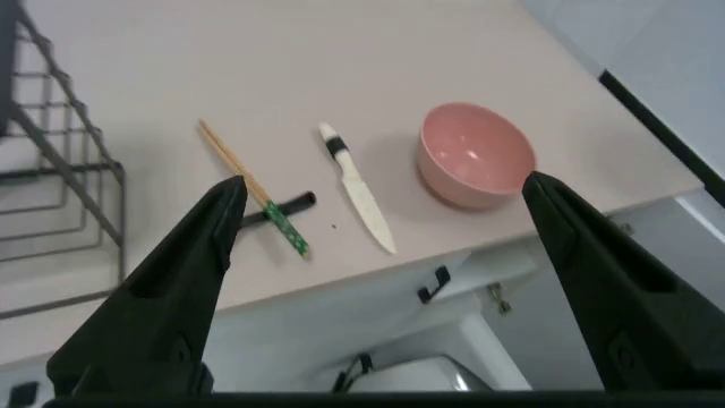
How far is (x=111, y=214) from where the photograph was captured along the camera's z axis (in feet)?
1.232

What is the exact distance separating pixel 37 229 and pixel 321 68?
41.8 cm

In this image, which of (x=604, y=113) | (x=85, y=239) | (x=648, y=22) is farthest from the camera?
(x=648, y=22)

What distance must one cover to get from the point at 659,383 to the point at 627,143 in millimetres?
727

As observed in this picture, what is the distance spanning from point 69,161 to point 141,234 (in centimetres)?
12.3

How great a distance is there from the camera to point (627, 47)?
1.175 m

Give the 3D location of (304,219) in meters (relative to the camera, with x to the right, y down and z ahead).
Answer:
(-0.063, 0.012, 0.424)

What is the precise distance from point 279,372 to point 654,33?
1410 mm

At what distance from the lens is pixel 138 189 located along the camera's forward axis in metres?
0.402

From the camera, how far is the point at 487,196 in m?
0.413

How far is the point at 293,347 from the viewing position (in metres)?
0.638

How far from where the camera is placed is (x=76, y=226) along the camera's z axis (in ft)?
1.192

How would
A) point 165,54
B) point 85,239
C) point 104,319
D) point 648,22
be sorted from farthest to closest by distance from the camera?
1. point 648,22
2. point 165,54
3. point 85,239
4. point 104,319

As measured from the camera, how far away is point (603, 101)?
71.5cm

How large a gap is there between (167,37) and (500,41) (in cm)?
62.8

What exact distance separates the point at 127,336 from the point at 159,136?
0.440 metres

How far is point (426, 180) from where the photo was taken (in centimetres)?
46.5

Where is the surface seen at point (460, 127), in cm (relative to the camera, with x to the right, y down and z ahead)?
(13.8, -11.1, 50.4)

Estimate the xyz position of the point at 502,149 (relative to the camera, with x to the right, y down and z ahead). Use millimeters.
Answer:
(193, -81, 498)

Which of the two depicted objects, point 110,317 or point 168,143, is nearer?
point 110,317

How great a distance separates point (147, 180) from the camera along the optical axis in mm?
411

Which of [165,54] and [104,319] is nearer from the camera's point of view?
[104,319]
